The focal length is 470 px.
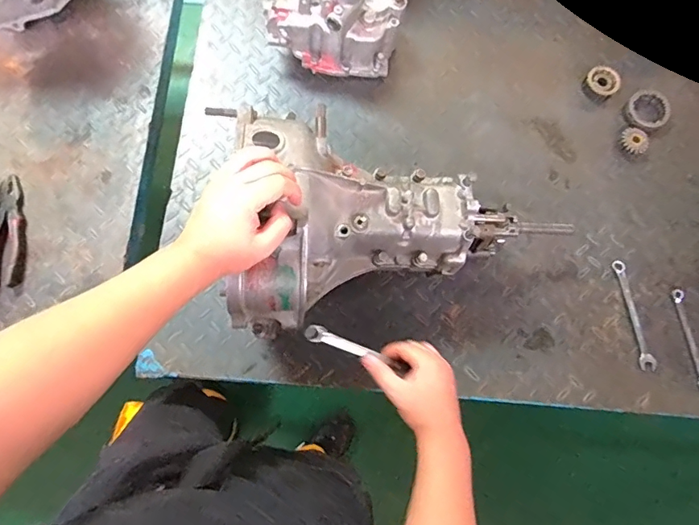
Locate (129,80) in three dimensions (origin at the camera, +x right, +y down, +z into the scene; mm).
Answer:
(-402, -331, 852)

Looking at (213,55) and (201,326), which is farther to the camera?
(213,55)

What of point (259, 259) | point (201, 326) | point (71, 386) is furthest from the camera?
point (201, 326)

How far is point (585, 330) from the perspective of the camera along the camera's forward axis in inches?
29.30

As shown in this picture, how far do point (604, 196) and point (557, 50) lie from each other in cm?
29.1

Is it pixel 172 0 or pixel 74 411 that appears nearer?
pixel 74 411

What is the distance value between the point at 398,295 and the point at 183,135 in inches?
18.28

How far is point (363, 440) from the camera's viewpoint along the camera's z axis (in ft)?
4.420

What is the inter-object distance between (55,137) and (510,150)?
795mm

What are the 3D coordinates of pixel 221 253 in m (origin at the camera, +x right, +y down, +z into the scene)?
(-0.116, -0.008, 0.423)

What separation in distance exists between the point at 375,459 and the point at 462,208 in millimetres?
956

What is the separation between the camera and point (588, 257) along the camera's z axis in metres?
0.775

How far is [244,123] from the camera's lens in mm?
545

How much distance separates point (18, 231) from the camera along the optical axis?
0.767 m

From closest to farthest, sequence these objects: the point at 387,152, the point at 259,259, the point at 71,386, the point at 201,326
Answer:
the point at 71,386 → the point at 259,259 → the point at 201,326 → the point at 387,152

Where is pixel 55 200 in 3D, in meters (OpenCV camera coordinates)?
(-0.498, -0.106, 0.793)

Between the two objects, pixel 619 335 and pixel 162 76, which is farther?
pixel 162 76

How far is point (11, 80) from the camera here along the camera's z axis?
86.6cm

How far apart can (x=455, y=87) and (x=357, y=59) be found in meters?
0.186

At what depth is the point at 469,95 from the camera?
0.846 metres

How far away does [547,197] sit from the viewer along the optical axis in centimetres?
77.4

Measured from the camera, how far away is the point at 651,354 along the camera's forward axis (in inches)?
28.72

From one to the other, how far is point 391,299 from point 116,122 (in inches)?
22.55
